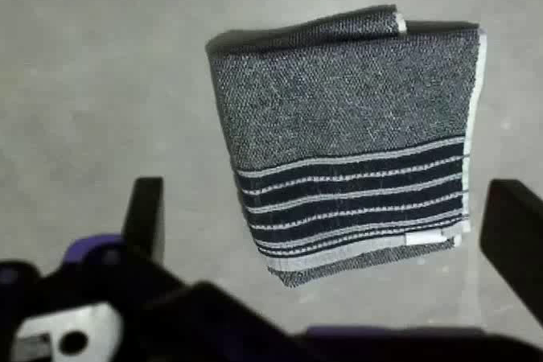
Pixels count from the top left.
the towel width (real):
23 cm
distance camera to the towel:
53 cm
